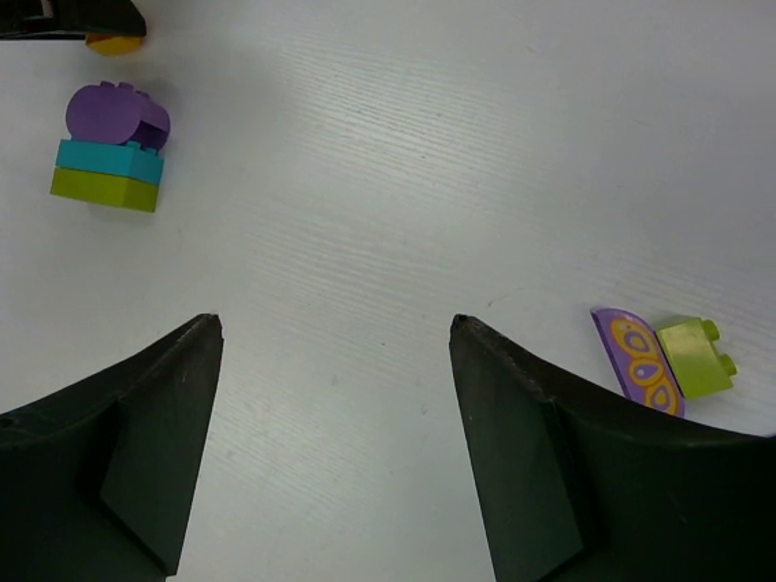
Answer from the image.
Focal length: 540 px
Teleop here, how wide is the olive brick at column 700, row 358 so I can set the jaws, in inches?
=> It measures about 0.8 inches.
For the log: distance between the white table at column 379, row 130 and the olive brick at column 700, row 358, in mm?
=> ~196 millimetres
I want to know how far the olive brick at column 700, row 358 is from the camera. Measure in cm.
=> I'd say 22.8 centimetres.
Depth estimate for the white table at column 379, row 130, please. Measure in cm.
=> It's about 31.8 centimetres away.
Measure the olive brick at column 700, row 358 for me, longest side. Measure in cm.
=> 3.2 centimetres or so.
